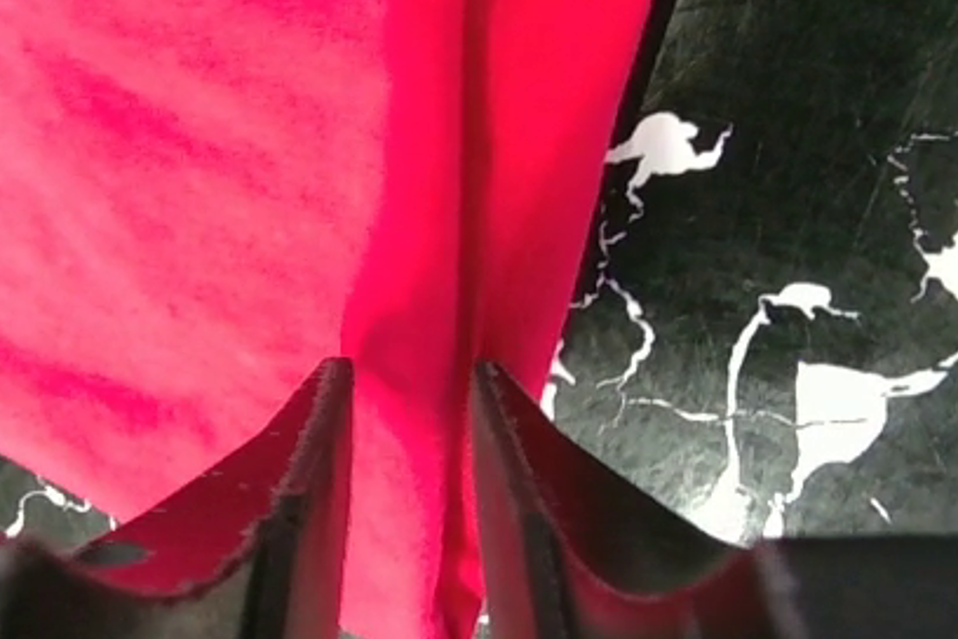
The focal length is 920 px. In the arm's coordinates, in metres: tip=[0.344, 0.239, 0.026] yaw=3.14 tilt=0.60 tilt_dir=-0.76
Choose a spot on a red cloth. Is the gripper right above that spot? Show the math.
Red cloth: pixel (158, 48)
Spot straight below the gripper: (409, 378)
Gap right in the image ≈ -0.040 m
Gap up in the image ≈ 0.050 m
Image right, in the arm's axes = (cos(yaw), sin(yaw)) = (cos(3.14), sin(3.14)) = (-1.000, 0.002)
Image up, in the arm's axes = (-sin(yaw), cos(yaw)) = (-0.002, -1.000)
Move = gap right * image right + gap up * image up = -0.040 * (-1.000, 0.002) + 0.050 * (-0.002, -1.000) = (0.040, -0.050) m
New position = tip + move = (0.344, 0.239) + (0.040, -0.050) = (0.384, 0.189) m
Distance to move = sqrt(0.040^2 + (-0.050)^2) = 0.064 m
Lined up (within 0.02 m)? 0.064 >= 0.02, so no
